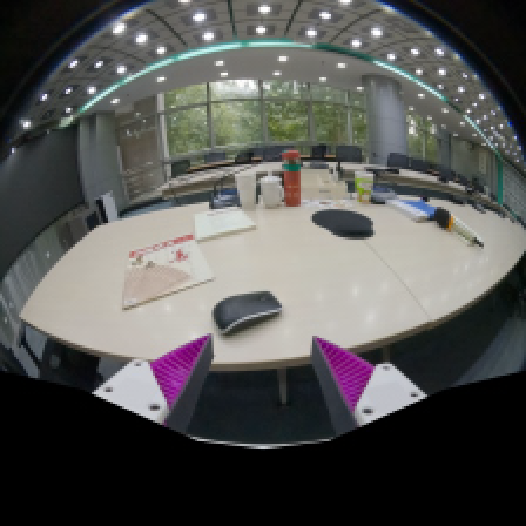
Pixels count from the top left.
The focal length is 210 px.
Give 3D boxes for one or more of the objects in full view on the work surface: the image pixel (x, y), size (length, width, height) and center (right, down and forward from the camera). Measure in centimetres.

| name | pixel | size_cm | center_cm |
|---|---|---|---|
| black computer mouse | [238, 313] | [10.2, 5.3, 2.6] | [-2.5, 7.6, 31.2] |

